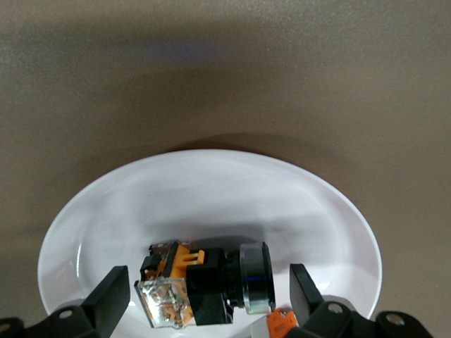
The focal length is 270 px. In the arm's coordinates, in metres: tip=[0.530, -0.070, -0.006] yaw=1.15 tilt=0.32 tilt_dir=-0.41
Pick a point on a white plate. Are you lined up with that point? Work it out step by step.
White plate: at (211, 184)
Going straight down, the gripper lands at: (209, 269)
Error right in the picture ≈ 0.004 m
Error up in the picture ≈ 0.059 m
Picture right, in the arm's axes = (cos(yaw), sin(yaw)) = (cos(1.15), sin(1.15)) = (0.408, 0.913)
Picture up, in the arm's axes = (-sin(yaw), cos(yaw)) = (-0.913, 0.408)
Move = error right × picture right + error up × picture up = 0.004 × (0.408, 0.913) + 0.059 × (-0.913, 0.408) = (-0.052, 0.028) m
New position = tip + move = (0.530, -0.070) + (-0.052, 0.028) = (0.478, -0.042) m
Length of the move = √((-0.052)² + 0.028²) = 0.059 m
Lined up (within 0.02 m)? 0.059 ≥ 0.02, so no
